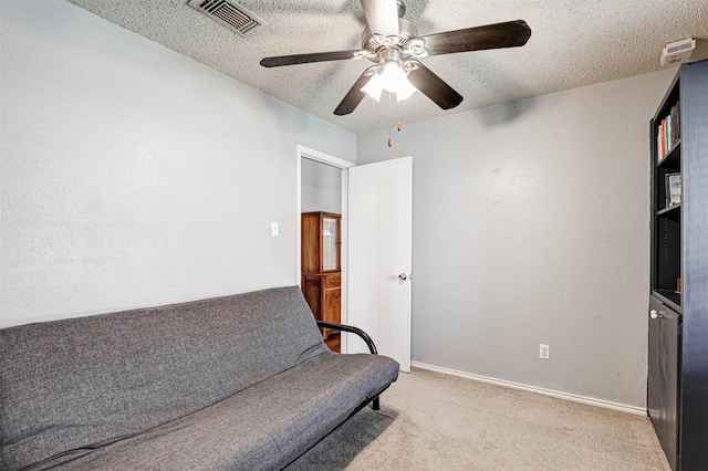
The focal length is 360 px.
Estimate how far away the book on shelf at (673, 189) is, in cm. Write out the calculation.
Opposite edges: (673, 173), (674, 206)
Actual size ≈ 19.6 cm
Apparent size = sqrt((674 - 673)^2 + (206 - 173)^2) = 33 px
Distance from the camera = focal length * actual size / apparent size = 360 * 19.6 / 33 = 213.8 cm
